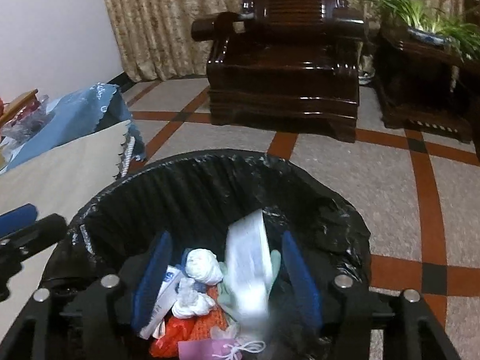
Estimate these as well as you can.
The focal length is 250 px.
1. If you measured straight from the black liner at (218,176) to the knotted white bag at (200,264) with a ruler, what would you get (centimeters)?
12.6 cm.
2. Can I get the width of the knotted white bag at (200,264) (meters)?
0.049 m.
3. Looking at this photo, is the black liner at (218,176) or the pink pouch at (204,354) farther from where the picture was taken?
The black liner.
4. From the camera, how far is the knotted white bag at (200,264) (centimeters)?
32.3 cm.
